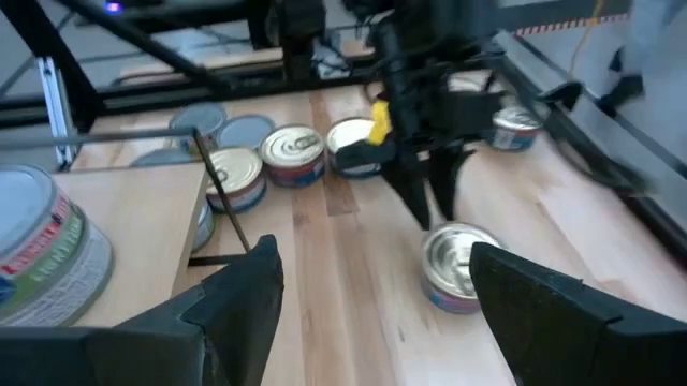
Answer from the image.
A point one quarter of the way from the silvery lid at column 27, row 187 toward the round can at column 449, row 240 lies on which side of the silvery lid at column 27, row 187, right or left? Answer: right
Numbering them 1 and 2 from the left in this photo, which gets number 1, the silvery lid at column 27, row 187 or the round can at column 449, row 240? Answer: the silvery lid
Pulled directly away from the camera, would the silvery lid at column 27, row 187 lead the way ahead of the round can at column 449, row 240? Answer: no
